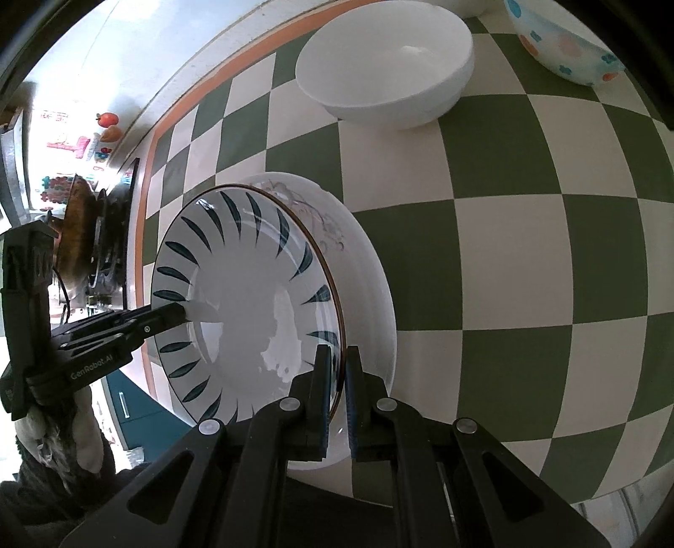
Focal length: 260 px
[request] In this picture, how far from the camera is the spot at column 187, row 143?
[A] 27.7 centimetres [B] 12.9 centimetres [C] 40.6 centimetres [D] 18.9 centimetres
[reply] [A]
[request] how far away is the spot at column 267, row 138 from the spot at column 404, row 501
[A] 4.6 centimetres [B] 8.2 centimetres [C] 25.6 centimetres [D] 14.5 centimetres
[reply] [C]
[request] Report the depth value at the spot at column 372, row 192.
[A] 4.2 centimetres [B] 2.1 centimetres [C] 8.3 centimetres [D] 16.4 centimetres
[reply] [D]
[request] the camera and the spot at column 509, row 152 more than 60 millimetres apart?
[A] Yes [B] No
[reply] [A]
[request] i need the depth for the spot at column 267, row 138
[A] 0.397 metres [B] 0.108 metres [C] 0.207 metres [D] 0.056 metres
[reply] [C]
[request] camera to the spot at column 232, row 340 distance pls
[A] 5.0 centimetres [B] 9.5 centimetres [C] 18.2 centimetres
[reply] [C]
